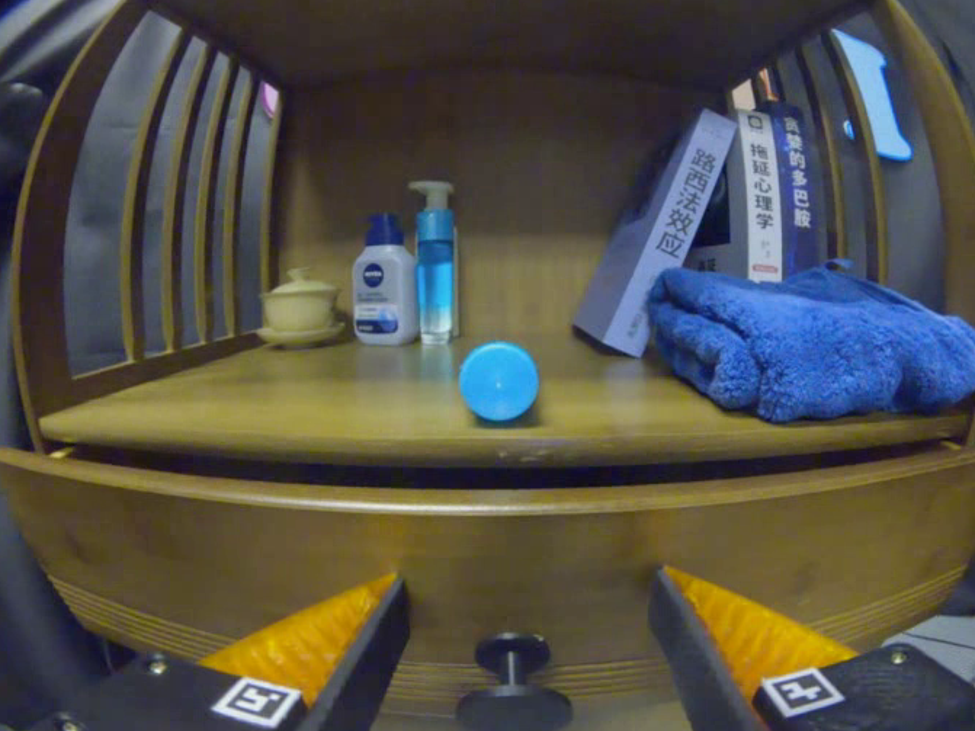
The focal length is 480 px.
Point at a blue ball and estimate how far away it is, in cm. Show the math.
Pixel: (496, 371)
Edges: (459, 381), (538, 381)
Apparent size = 538 - 459 = 79 px
True size ≈ 3.2 cm
Distance = focal length × true size / apparent size = 480 × 3.2 / 79 = 19.4 cm
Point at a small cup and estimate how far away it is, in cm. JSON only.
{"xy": [295, 308], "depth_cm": 39.6}
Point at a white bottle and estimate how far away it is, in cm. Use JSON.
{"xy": [385, 323], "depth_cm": 41.8}
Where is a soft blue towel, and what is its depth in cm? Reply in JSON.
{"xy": [812, 345], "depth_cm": 17.8}
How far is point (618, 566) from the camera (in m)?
0.141
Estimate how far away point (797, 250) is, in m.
0.331
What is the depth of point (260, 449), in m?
0.169
